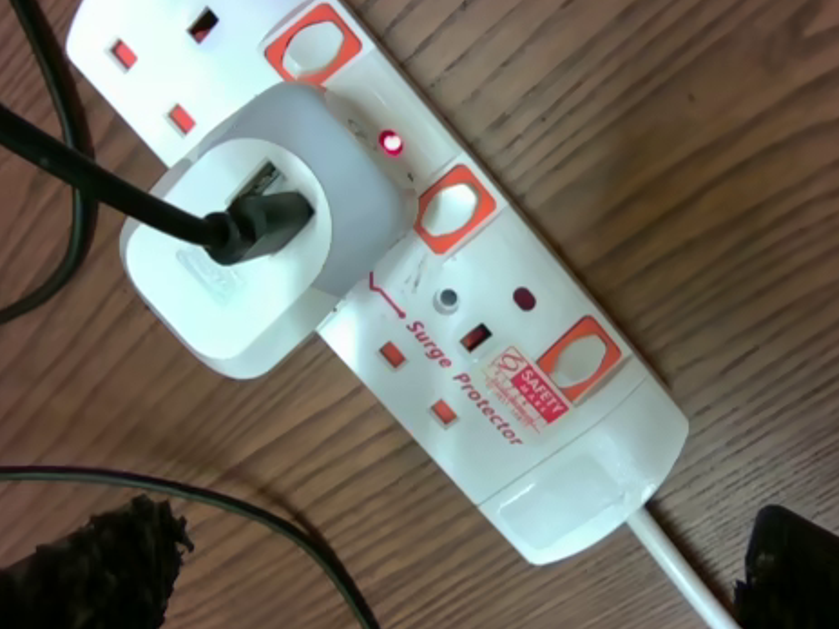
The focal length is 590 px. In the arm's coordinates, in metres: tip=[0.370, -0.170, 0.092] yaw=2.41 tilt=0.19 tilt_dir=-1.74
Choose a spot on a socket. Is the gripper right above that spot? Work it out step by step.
Socket: pixel (490, 339)
Going straight down, the gripper lands at: (493, 375)
Error right in the image ≈ -0.001 m
Error up in the image ≈ 0.010 m
Image right, in the arm's axes = (cos(yaw), sin(yaw)) = (cos(2.41), sin(2.41)) = (-0.744, 0.668)
Image up, in the arm's axes = (-sin(yaw), cos(yaw)) = (-0.668, -0.744)
Move = error right * image right + error up * image up = -0.001 * (-0.744, 0.668) + 0.010 * (-0.668, -0.744) = (-0.006, -0.008) m
New position = tip + move = (0.370, -0.170) + (-0.006, -0.008) = (0.364, -0.178) m
Length of the move = sqrt((-0.006)^2 + (-0.008)^2) = 0.010 m
Lined up (within 0.02 m)? 0.010 < 0.02, so yes
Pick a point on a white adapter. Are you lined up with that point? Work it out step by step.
White adapter: pixel (234, 310)
Going straight down, the gripper lands at: (493, 375)
Error right in the image ≈ -0.060 m
Error up in the image ≈ 0.024 m
Image right, in the arm's axes = (cos(yaw), sin(yaw)) = (cos(2.41), sin(2.41)) = (-0.744, 0.668)
Image up, in the arm's axes = (-sin(yaw), cos(yaw)) = (-0.668, -0.744)
Move = error right * image right + error up * image up = -0.060 * (-0.744, 0.668) + 0.024 * (-0.668, -0.744) = (0.029, -0.058) m
New position = tip + move = (0.370, -0.170) + (0.029, -0.058) = (0.399, -0.228) m
Length of the move = sqrt(0.029^2 + (-0.058)^2) = 0.065 m
Lined up (within 0.02 m)? 0.065 >= 0.02, so no
